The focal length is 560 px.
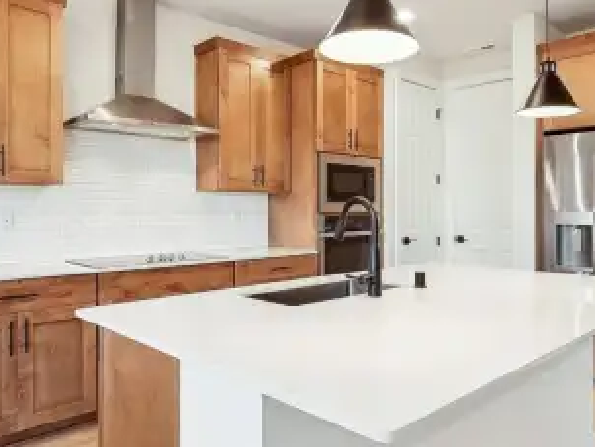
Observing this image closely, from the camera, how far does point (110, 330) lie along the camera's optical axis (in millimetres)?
1615

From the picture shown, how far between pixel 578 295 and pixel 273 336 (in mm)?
1178

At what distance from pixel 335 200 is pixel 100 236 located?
1.63 m

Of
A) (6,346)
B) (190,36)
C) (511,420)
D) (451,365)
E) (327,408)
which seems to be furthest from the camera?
(190,36)

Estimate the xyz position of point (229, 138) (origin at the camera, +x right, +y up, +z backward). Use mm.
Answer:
(-455, 599, -3959)

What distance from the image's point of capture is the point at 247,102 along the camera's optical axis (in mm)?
4044

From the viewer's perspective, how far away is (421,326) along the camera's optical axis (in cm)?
148

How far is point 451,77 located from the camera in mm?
5295

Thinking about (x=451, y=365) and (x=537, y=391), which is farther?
(x=537, y=391)

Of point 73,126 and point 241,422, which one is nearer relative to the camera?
point 241,422

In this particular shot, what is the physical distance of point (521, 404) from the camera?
6.63 feet

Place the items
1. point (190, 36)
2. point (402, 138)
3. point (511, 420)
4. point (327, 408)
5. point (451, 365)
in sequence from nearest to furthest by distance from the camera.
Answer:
point (327, 408), point (451, 365), point (511, 420), point (190, 36), point (402, 138)

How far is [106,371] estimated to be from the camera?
177 cm

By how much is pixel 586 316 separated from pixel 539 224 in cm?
255

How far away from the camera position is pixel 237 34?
4.42 meters

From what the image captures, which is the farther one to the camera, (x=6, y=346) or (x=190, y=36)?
(x=190, y=36)

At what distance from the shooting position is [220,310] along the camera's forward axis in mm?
1709

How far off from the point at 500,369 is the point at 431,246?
4361 mm

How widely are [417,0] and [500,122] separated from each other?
1.64 metres

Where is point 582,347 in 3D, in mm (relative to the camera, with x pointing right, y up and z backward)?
(1273, -551, -2432)

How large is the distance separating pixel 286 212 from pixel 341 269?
608mm

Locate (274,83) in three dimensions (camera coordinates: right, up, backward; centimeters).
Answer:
(-15, 105, -420)

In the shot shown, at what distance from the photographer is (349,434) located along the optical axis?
136cm
